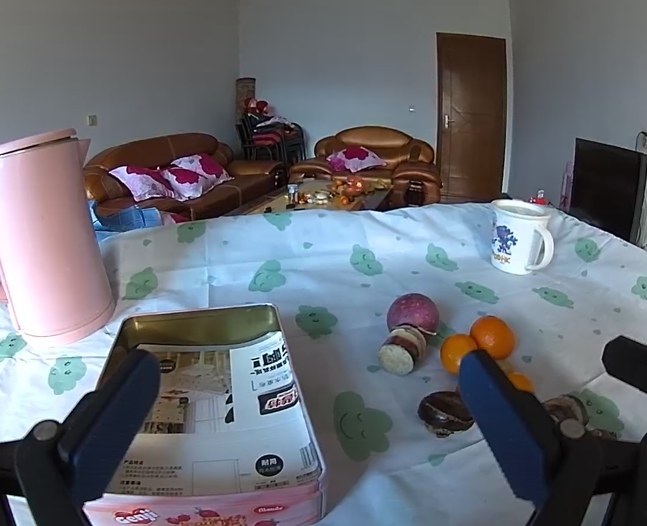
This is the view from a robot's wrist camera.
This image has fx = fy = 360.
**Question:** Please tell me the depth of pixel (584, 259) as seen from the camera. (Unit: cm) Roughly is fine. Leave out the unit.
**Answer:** 48

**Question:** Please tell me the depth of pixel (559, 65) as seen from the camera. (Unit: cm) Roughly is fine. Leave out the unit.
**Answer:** 212

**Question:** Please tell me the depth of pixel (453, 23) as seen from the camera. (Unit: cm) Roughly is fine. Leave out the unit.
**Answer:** 347

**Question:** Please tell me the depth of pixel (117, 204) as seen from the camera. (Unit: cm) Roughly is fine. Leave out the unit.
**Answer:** 207

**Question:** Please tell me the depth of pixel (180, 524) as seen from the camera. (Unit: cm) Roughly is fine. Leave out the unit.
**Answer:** 15

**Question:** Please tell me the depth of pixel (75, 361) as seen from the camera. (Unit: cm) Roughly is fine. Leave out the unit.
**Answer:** 30

